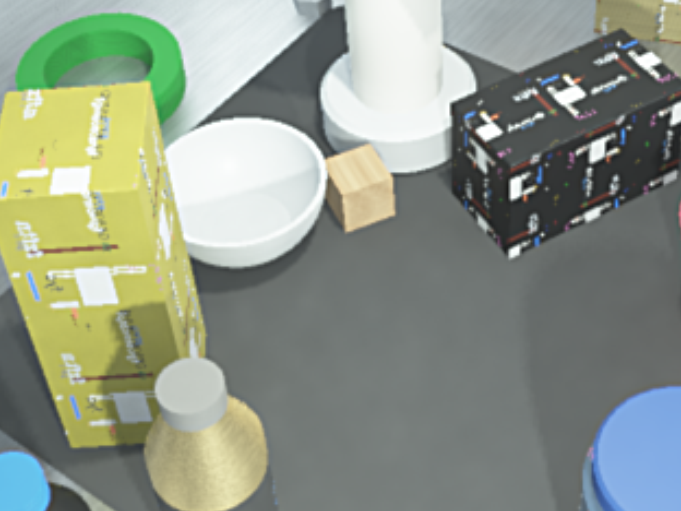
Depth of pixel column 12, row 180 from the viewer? 0.632 m
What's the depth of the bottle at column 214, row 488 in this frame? 0.624 m
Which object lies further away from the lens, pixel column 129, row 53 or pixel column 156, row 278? pixel column 129, row 53
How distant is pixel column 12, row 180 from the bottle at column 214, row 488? 0.164 m
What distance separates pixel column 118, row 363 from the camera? 0.715 m
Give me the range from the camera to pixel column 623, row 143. 0.818 m
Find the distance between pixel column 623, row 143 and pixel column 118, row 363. 0.317 m
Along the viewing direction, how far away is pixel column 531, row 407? 0.766 m
